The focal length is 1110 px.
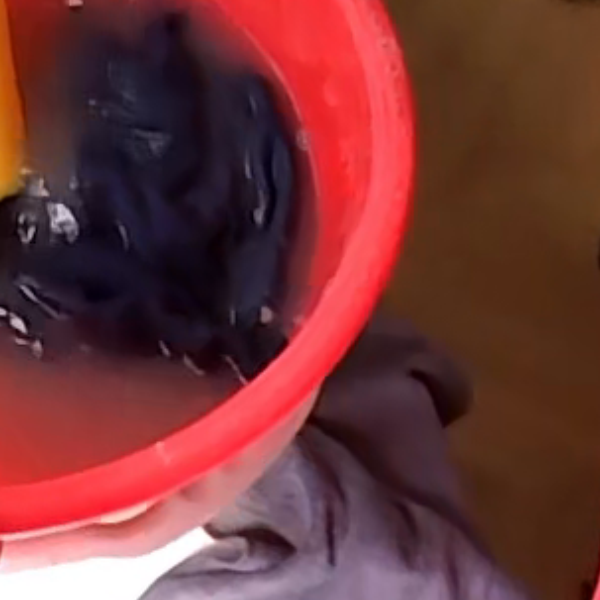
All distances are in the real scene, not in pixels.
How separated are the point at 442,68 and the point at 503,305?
27.7cm

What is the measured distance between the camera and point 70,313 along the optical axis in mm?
445

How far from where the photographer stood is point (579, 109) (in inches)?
51.12

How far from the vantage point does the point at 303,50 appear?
1.492ft

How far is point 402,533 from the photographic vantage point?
578 mm

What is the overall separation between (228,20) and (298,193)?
8.1 cm

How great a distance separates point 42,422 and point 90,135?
4.81 inches

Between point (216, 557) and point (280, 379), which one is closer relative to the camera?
point (280, 379)

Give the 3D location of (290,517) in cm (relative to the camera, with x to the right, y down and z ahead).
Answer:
(-0.6, 11.0, 58.0)

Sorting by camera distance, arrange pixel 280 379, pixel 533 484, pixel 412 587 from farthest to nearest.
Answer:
pixel 533 484, pixel 412 587, pixel 280 379

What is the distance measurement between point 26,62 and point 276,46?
11.4 centimetres

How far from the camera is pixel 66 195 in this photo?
46.1 centimetres

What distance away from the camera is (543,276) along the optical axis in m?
1.318

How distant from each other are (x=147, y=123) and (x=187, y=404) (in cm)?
11.9

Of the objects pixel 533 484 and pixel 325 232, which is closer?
pixel 325 232

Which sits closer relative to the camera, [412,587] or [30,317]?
[30,317]

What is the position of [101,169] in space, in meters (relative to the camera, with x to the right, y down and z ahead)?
(-0.083, -0.055, 0.461)

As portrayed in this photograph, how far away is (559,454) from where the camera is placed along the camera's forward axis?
126.6 cm

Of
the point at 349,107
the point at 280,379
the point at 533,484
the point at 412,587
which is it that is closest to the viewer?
the point at 280,379

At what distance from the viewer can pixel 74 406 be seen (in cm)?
45.2

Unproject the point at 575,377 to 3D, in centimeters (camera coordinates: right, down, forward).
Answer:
(30.0, 8.3, 130.1)

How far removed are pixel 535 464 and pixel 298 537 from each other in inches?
28.57

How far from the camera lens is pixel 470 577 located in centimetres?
58.2
